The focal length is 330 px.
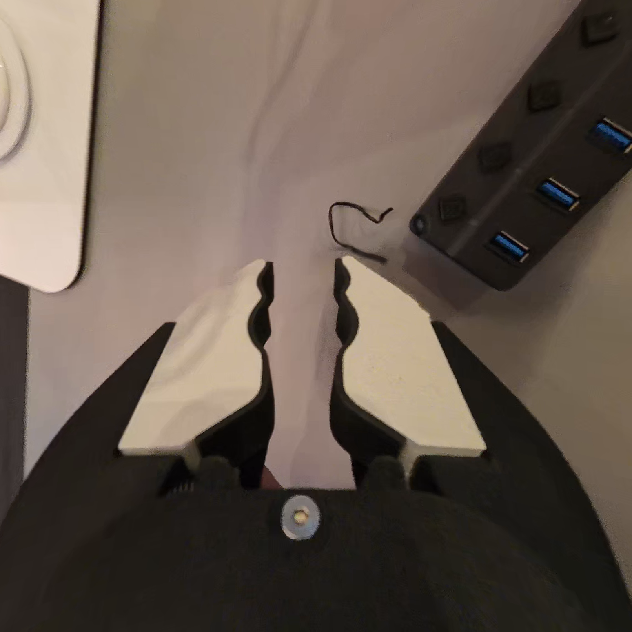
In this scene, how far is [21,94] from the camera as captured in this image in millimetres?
171

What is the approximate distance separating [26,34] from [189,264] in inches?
6.22

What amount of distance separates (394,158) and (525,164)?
5.1 centimetres

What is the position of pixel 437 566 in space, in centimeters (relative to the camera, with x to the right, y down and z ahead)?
(1.6, 3.3, 4.8)

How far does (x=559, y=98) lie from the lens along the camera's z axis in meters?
0.107

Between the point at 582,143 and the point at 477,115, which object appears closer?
the point at 582,143

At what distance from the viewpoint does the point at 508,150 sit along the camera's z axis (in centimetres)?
11.4

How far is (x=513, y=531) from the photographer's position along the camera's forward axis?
0.055m

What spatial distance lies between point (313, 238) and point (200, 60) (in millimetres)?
105

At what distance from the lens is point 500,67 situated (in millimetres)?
124

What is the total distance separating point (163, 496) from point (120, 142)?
0.192 m

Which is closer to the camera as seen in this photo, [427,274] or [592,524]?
[592,524]

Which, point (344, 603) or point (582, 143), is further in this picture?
point (582, 143)

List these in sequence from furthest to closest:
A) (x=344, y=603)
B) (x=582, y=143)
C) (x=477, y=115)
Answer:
(x=477, y=115), (x=582, y=143), (x=344, y=603)

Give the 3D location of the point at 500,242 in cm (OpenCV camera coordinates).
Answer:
(6.8, -2.8, 12.3)

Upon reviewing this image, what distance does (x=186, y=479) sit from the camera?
0.066 m

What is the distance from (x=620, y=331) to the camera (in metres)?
0.140

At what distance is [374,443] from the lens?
70 millimetres

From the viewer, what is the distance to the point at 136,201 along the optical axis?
180 mm

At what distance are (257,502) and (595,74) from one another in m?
0.155

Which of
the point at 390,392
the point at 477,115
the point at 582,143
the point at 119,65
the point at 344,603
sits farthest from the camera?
the point at 119,65

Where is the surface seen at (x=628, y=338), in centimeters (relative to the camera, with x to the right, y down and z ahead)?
(12.6, 0.8, 13.9)

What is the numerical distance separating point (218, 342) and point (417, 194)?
110mm
